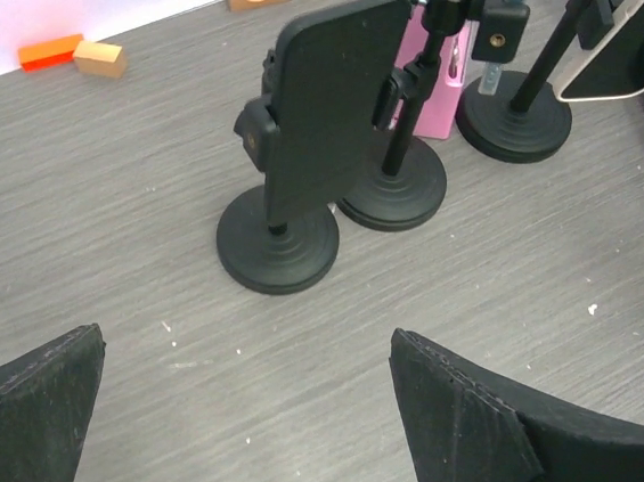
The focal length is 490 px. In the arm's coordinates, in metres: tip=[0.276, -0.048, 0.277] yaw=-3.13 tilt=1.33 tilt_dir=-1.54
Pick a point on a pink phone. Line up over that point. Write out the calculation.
Pink phone: at (435, 120)
Where the gripper would land: (267, 447)
Gap right in the image ≈ 0.171 m
Gap up in the image ≈ 0.299 m
Image right, in the arm's axes = (cos(yaw), sin(yaw)) = (cos(-3.13), sin(-3.13)) = (-1.000, -0.012)
Image up, in the arm's axes = (-sin(yaw), cos(yaw)) = (0.012, -1.000)
Move = gap right × image right + gap up × image up = 0.171 × (-1.000, -0.012) + 0.299 × (0.012, -1.000) = (-0.167, -0.301) m
Goal = tip + move = (0.276, -0.048) + (-0.167, -0.301) = (0.109, -0.349) m
Length of the move = √((-0.167)² + (-0.301)²) = 0.344 m
Already lined up (within 0.02 m)? 0.344 ≥ 0.02, so no
